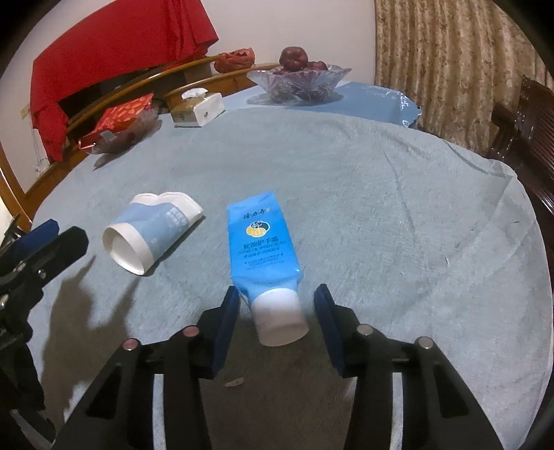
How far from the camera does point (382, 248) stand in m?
0.144

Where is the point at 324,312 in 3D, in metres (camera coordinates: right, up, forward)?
(0.023, -0.037, 0.096)

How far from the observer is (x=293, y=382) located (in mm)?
96

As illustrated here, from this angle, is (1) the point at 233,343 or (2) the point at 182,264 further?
(2) the point at 182,264

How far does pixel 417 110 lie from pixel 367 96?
0.927ft

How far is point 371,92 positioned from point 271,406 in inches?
30.70

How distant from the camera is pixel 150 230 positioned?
0.144 m

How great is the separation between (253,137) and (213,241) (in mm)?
206

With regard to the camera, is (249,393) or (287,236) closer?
(249,393)

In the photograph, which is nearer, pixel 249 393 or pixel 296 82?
pixel 249 393

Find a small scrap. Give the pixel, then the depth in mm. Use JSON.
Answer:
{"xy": [233, 382], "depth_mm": 99}

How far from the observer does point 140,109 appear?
0.413m

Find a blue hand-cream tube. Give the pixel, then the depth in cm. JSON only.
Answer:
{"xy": [263, 242], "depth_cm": 15.2}

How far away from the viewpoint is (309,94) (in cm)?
41.2

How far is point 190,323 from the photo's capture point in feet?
0.410

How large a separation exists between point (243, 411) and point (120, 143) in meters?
0.604

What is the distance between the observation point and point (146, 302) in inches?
5.48

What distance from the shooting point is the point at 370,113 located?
376mm

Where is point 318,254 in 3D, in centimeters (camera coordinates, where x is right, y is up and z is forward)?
(2.9, -1.3, 15.0)
